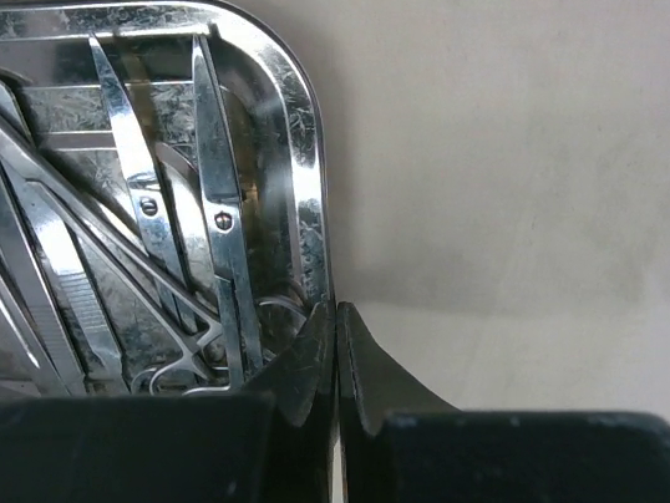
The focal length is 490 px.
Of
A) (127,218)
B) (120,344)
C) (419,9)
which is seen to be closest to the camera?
(419,9)

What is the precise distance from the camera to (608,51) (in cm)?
12.2

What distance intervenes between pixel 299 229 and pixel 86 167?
2.51 inches

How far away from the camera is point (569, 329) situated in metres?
0.158

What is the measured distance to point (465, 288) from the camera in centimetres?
15.4

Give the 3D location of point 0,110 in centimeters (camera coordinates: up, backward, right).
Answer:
(3.9, -13.4, -9.2)

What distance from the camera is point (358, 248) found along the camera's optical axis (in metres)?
0.152

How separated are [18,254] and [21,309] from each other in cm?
2.1

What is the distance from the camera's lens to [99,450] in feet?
0.105

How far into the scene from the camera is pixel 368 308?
16.0cm

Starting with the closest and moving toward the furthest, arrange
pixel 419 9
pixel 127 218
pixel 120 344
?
pixel 419 9
pixel 127 218
pixel 120 344

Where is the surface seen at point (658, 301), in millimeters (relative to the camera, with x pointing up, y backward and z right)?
(-16, -151, 101)

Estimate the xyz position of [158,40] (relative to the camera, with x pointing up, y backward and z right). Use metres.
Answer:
(0.052, -0.121, -0.044)

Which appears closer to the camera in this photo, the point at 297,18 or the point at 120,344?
the point at 297,18

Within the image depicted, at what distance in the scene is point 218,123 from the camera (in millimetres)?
128

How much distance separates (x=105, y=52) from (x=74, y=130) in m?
0.025

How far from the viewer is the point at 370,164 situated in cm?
14.0

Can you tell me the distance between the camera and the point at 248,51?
0.120 meters

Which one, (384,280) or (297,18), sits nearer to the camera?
(297,18)

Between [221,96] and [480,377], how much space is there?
0.404ft

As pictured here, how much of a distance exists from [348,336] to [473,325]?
65mm

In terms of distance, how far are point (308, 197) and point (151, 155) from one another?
0.045 meters
